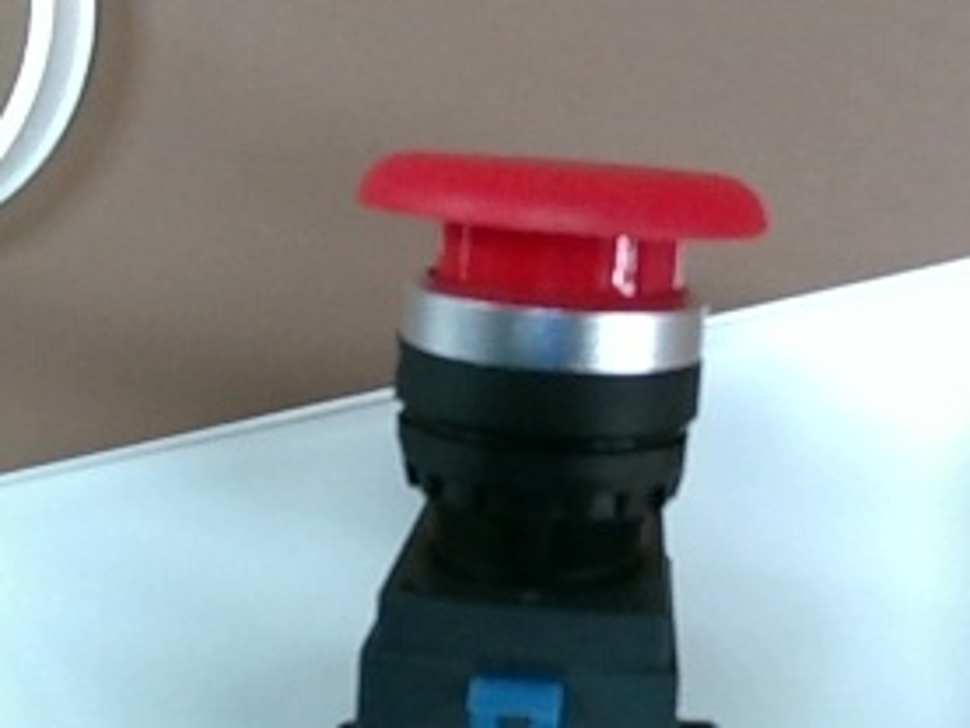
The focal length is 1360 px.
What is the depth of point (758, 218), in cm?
13.3
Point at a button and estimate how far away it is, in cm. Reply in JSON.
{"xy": [555, 222], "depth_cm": 11.7}
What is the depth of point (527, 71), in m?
0.41
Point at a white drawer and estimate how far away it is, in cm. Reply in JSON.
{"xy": [961, 488], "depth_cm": 27.6}
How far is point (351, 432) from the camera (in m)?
0.28
